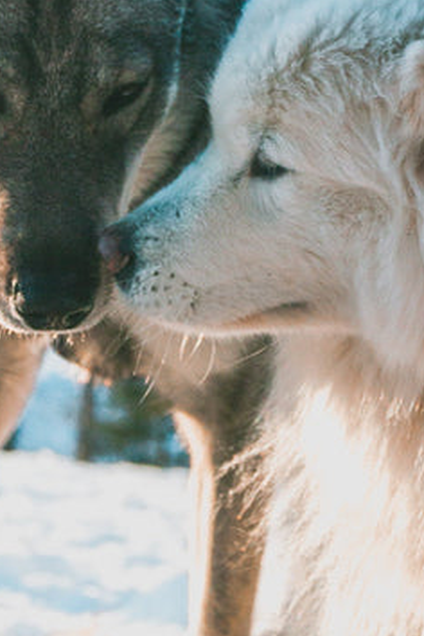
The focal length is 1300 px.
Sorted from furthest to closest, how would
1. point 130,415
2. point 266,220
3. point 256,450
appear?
point 130,415 → point 256,450 → point 266,220

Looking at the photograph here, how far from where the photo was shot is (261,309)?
191 centimetres

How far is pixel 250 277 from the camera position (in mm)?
1893

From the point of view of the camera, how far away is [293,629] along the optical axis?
238 cm

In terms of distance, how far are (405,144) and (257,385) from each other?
43.1 inches

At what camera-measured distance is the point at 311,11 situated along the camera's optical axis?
1833mm

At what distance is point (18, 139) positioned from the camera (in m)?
2.51

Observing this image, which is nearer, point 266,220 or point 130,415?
point 266,220

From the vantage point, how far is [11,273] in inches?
94.4

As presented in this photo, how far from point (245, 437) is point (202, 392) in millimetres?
131

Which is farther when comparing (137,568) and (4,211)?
(137,568)

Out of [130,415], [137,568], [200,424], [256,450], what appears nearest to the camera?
[256,450]

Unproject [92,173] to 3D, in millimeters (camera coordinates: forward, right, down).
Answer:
(2505, -229, -277)

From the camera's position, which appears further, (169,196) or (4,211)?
(4,211)

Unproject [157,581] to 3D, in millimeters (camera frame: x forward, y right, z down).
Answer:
(5465, -230, 1105)

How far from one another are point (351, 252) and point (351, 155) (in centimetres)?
13

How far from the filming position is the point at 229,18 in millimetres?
2839

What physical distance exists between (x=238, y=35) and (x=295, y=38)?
193 millimetres

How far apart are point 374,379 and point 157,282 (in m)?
0.36

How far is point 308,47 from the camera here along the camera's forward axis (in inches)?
71.4

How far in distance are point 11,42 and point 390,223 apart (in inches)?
41.3

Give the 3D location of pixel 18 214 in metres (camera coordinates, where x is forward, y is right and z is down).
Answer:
(2.43, -0.36, -0.19)

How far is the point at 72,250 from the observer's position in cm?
239
